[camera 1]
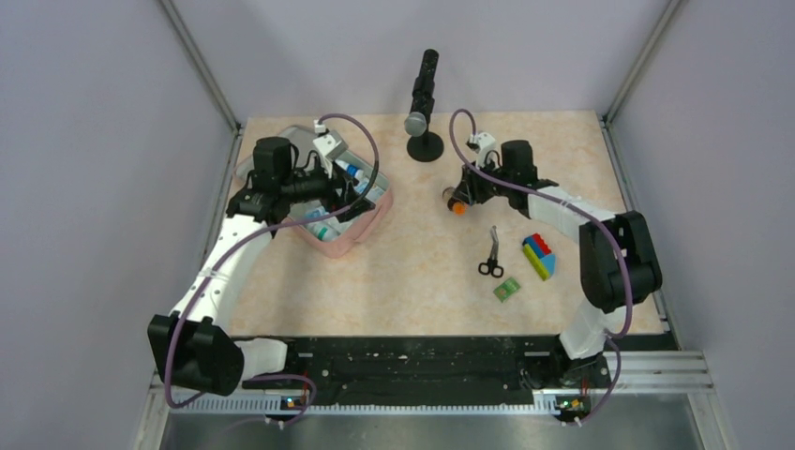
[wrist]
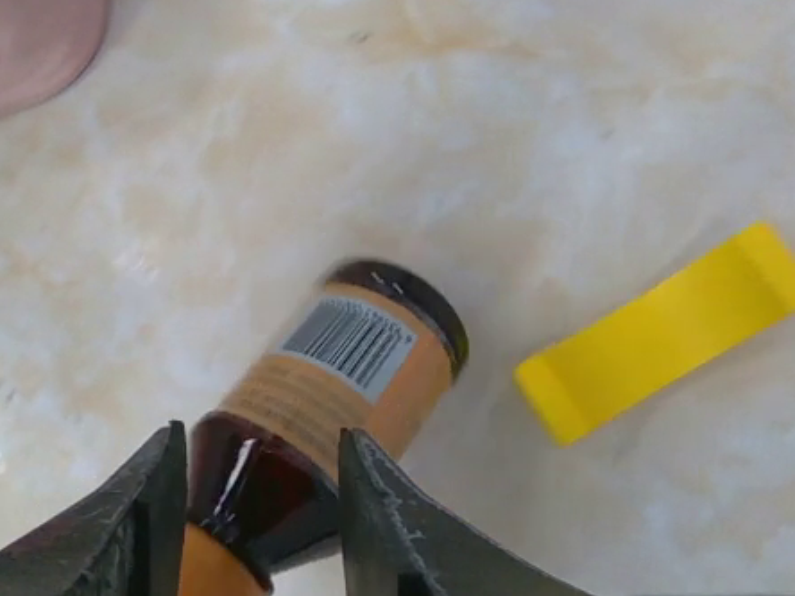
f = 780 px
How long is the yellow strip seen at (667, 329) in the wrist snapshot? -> 7.7 cm.
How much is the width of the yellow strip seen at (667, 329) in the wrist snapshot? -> 2.4 cm.
